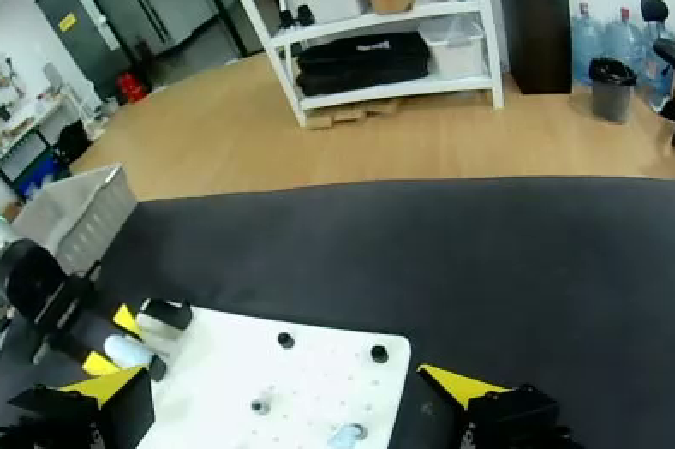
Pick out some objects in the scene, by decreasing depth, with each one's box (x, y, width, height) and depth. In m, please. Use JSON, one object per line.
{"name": "black case", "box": [296, 33, 134, 63], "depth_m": 1.754}
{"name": "white metal shelf", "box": [300, 74, 193, 37], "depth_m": 1.658}
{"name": "white storage bin", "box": [420, 17, 67, 62], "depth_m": 1.453}
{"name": "white plastic basket", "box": [12, 165, 125, 107], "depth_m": 0.472}

